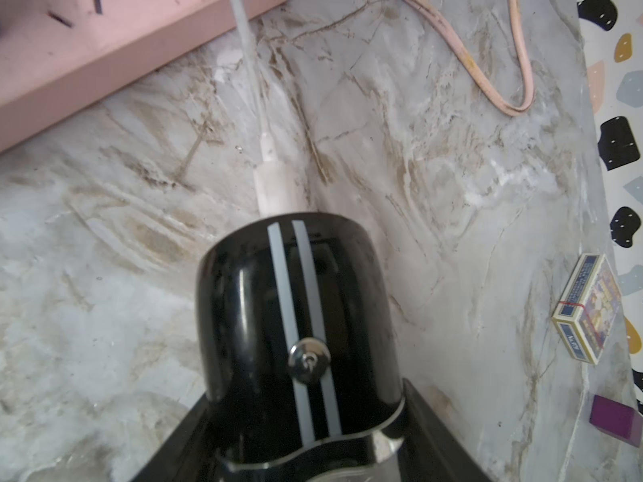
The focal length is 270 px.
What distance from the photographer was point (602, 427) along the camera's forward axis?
29.5 centimetres

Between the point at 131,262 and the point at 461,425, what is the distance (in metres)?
0.250

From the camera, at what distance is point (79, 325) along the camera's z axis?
0.366 ft

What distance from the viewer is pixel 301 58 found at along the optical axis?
0.161m

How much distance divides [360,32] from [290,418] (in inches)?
8.20

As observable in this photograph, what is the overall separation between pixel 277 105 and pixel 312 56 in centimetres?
4.0

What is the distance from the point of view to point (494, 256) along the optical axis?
0.778 ft

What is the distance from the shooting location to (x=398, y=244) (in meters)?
0.191

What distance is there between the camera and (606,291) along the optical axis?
0.287 meters

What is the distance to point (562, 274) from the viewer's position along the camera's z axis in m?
0.285

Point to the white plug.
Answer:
(275, 188)

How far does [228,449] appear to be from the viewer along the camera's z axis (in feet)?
0.223

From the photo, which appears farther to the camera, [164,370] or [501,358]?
[501,358]

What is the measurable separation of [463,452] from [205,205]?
132 mm

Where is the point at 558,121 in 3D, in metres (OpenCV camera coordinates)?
(0.244, -0.115, 0.288)

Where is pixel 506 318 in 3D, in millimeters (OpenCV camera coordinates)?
(161, 63, 243)

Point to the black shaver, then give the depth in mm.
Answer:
[290,317], 69 mm

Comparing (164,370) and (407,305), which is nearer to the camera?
(164,370)
